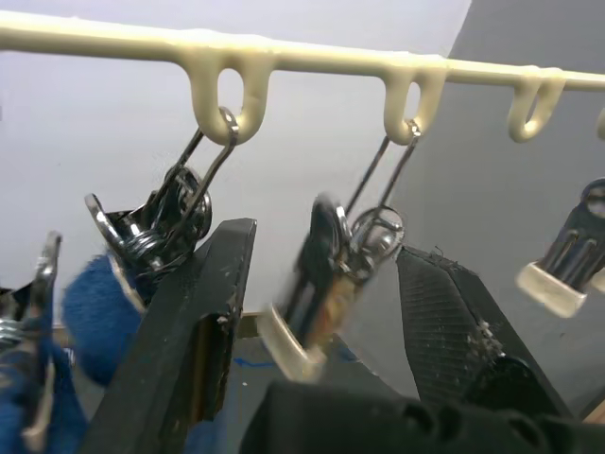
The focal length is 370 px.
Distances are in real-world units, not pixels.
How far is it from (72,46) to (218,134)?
0.099ft

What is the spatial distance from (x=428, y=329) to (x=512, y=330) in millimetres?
17

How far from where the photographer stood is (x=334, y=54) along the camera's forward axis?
8.7 centimetres

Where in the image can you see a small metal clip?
(326, 274)

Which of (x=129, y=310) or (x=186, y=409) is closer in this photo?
(x=186, y=409)

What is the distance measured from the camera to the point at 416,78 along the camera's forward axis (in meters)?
0.099

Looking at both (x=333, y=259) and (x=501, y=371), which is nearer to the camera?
(x=501, y=371)

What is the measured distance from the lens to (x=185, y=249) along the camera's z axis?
0.088 meters

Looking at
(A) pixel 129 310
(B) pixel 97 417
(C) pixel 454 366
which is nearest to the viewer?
(B) pixel 97 417

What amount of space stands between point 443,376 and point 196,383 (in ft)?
0.156

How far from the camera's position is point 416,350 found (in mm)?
83

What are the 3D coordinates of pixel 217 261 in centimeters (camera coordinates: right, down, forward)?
(-1.7, 0.7, 7.6)

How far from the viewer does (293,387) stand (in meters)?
0.047

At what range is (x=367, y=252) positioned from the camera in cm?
9.3

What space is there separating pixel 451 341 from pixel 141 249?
2.79 inches

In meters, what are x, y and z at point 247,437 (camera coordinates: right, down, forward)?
(-0.007, 0.025, 0.045)

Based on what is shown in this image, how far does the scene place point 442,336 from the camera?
0.076 m

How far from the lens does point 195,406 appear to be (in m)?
0.066
